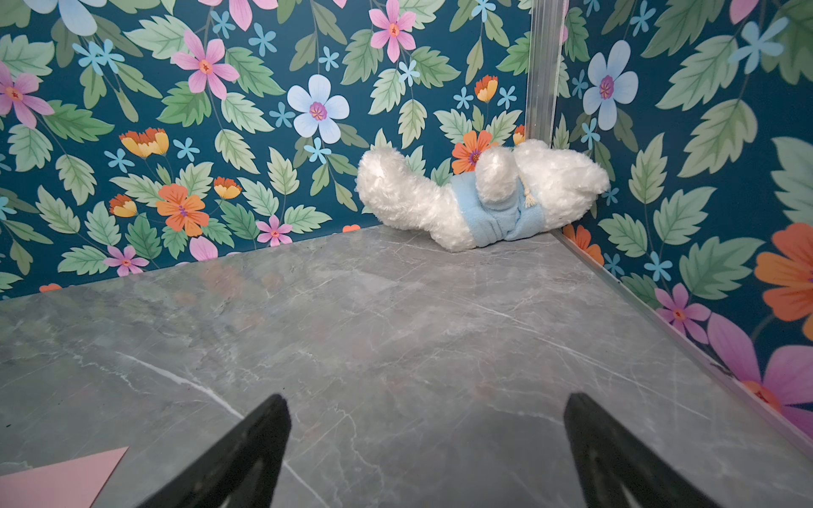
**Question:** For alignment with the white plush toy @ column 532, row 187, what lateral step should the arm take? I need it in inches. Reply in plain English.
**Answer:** Compared with the fingertips, the white plush toy @ column 532, row 187 sits off to the side by 5.1 inches to the right.

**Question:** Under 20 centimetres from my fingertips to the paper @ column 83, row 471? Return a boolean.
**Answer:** False

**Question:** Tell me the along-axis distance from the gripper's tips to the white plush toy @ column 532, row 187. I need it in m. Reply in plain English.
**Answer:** In the pointing direction, the distance still to close between the jaws and the white plush toy @ column 532, row 187 is 0.271 metres.

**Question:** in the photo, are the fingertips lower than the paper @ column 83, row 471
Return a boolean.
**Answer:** False.

